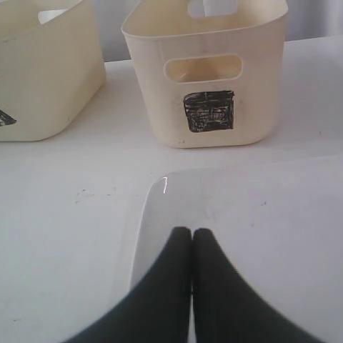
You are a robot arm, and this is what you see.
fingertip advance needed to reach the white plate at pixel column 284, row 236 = 17.3 cm
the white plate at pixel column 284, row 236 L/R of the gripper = right
